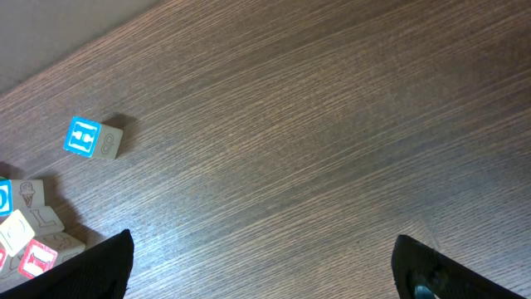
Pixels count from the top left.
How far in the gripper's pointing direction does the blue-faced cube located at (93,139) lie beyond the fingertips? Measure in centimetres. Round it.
14
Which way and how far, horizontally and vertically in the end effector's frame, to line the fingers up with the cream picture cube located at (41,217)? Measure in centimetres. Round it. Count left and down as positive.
[+20, +9]
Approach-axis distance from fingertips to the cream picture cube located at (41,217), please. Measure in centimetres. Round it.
12
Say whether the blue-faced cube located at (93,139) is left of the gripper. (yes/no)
yes
